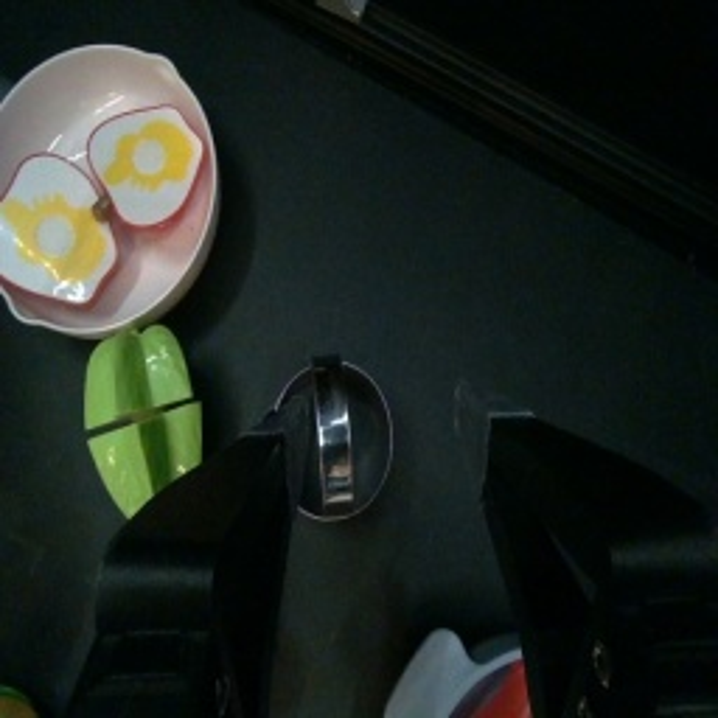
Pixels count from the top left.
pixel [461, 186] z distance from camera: 33 centimetres
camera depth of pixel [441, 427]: 30 centimetres
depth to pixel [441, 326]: 31 centimetres
